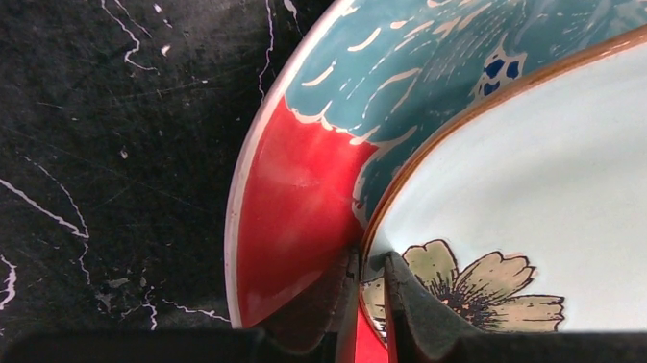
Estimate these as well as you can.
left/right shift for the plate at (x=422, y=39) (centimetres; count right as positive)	1.5
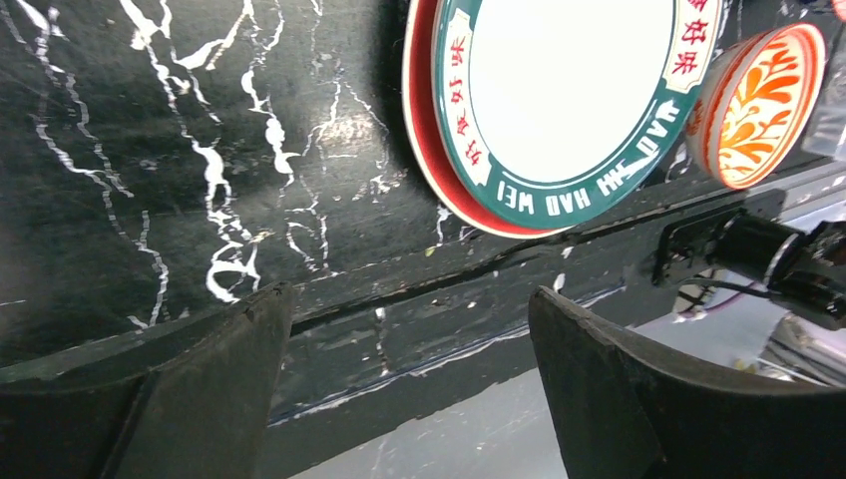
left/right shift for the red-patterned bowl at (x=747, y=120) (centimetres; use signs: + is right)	27.9
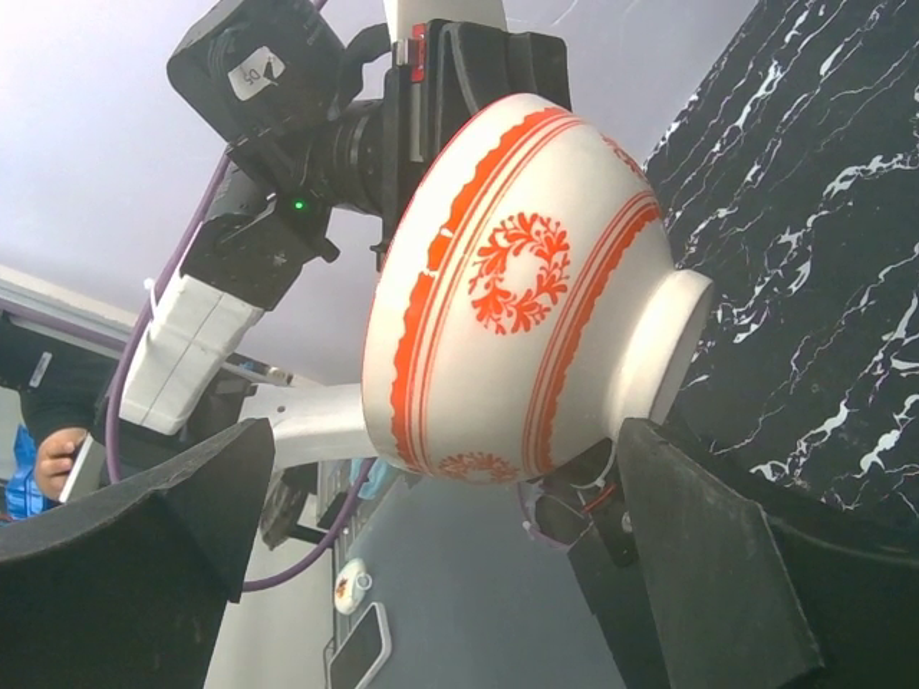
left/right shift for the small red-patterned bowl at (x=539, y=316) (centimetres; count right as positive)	2.6
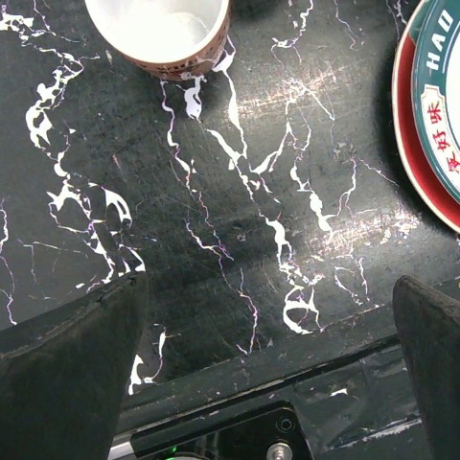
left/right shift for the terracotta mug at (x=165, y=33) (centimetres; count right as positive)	-6.0
